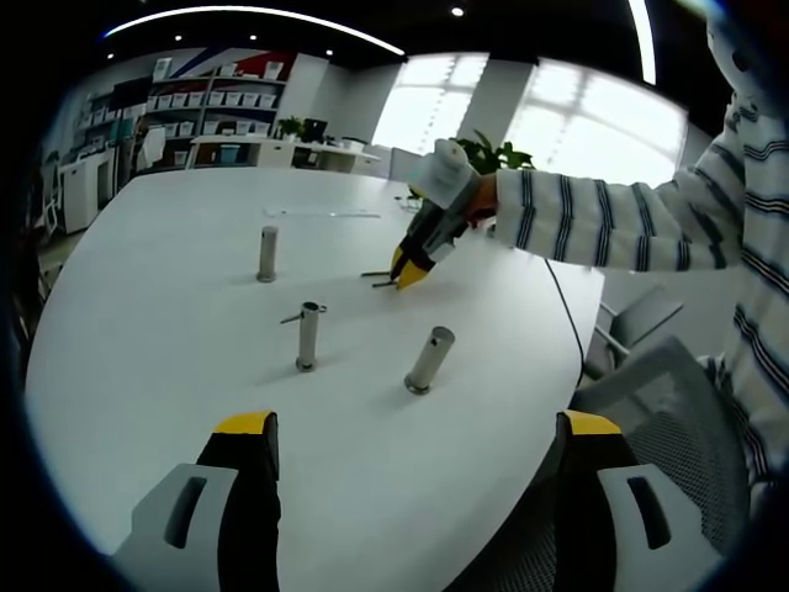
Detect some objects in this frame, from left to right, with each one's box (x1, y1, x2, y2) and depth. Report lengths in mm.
- white desk: [186, 134, 380, 174], 2022 mm
- white storage bin: [237, 121, 253, 136], 3055 mm
- silver metal cylinder: [256, 226, 277, 282], 275 mm
- white storage bin: [259, 94, 276, 109], 3015 mm
- green potted plant: [277, 116, 303, 142], 2360 mm
- silver metal cylinder: [296, 302, 321, 372], 174 mm
- silver metal cylinder: [404, 327, 455, 395], 197 mm

